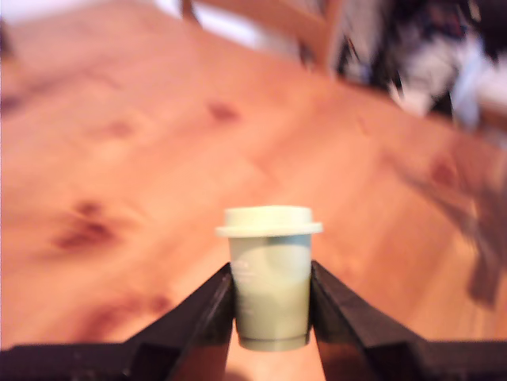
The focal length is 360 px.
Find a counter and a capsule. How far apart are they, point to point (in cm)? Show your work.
Counter: pixel (119, 158), depth ≈ 33.5 cm
Capsule: pixel (272, 277), depth ≈ 10.6 cm
Gap in the image plane ≈ 14.1 cm
Depth gap = 33.5 - 10.6 = 22.9 cm
Straight-line distance = √(gap in the image plane² + depth gap²) = √(14.1² + 22.9²) = 26.9 cm
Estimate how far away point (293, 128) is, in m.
0.38
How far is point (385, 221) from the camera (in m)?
0.29
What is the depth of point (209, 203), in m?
0.30
